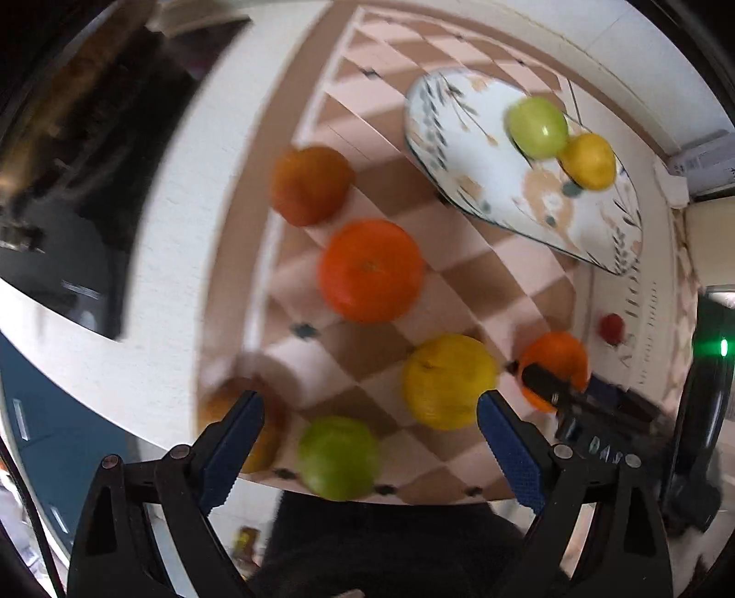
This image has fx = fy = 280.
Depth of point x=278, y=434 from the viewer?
Estimated at 15.7 cm.
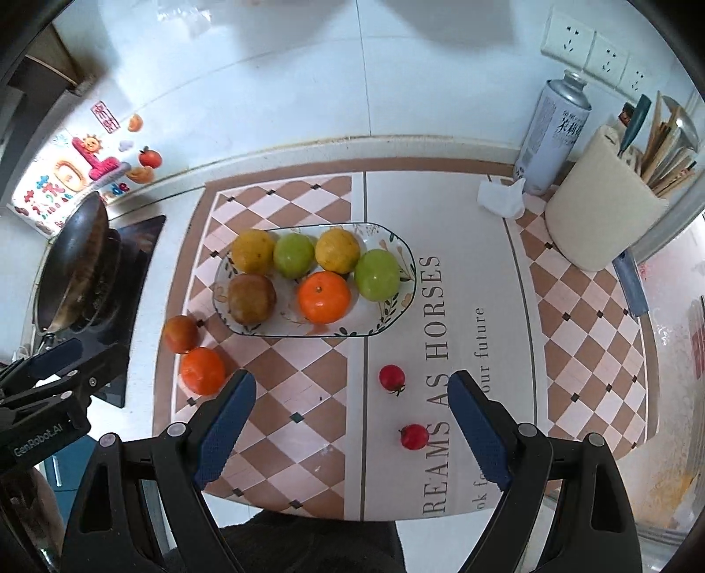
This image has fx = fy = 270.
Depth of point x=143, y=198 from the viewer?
Estimated at 48.6 cm.
